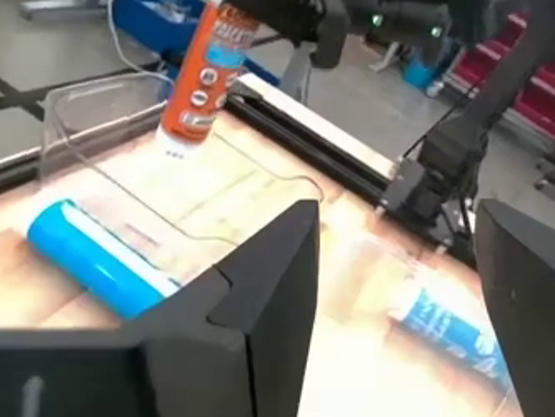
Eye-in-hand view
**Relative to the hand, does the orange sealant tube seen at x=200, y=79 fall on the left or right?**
Left

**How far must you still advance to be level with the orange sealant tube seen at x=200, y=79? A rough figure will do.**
39 centimeters

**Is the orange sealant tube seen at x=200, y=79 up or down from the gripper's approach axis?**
Down

